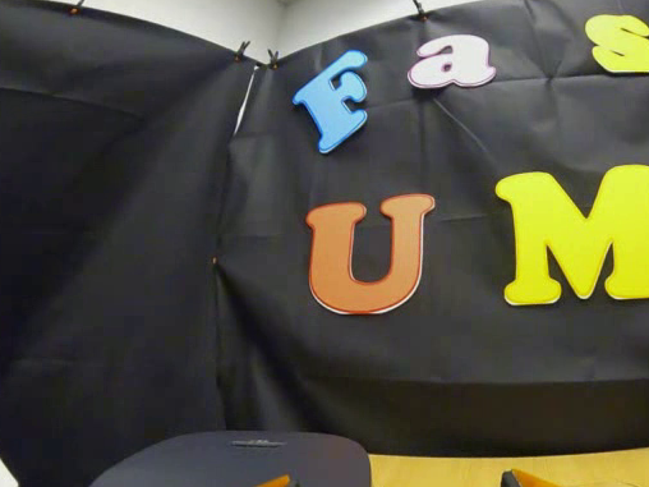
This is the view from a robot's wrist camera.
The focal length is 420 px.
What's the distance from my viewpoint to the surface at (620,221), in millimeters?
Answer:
579 mm
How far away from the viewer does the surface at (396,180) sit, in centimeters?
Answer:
89 cm
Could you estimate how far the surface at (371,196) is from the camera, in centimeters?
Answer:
91 cm
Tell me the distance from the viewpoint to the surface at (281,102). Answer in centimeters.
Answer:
118 cm
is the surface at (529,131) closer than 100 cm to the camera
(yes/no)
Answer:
yes
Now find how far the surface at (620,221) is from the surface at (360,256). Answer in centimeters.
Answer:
53 cm
